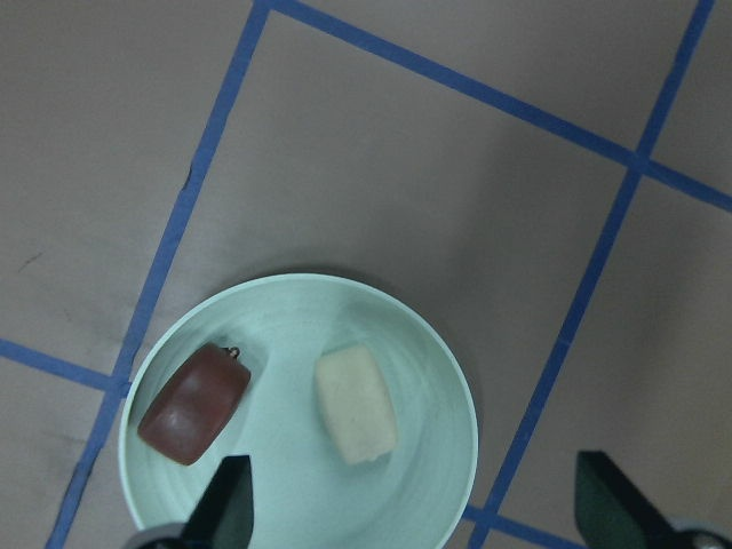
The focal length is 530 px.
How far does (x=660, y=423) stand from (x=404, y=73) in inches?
10.69

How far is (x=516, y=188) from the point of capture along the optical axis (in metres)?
0.32

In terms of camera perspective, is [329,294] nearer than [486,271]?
Yes

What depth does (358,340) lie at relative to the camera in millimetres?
318

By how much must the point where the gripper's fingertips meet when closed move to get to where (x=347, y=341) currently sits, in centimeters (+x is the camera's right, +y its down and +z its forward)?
(-2.6, -1.8, 15.7)

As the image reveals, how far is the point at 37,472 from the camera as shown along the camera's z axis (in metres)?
0.31

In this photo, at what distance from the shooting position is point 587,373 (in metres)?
0.33

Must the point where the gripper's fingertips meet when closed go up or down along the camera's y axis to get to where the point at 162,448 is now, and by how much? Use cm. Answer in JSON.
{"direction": "down", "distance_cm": 3.4}

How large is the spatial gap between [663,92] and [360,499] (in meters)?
0.31

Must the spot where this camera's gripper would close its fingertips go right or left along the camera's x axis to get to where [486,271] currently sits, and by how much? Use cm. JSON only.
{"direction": "right", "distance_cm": 5.8}

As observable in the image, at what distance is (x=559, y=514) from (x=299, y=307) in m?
0.21

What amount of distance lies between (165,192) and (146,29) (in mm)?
91

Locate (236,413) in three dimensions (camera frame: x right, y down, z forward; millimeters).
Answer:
(-80, 84, 316)

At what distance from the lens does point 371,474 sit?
0.33 meters

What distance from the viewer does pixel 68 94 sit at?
296mm

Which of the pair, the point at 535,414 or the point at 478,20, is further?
the point at 535,414

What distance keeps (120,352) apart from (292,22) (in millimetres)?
216

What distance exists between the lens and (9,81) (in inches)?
11.54

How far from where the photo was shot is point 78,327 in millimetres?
308

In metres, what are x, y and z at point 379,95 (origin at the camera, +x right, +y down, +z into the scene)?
(0.005, -0.104, 0.307)

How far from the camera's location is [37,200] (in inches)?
11.79

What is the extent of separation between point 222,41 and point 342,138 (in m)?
0.09

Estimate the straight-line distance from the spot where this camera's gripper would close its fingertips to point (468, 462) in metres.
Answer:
0.16

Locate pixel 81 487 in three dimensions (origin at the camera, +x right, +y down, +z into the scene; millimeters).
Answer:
(-173, 129, 316)
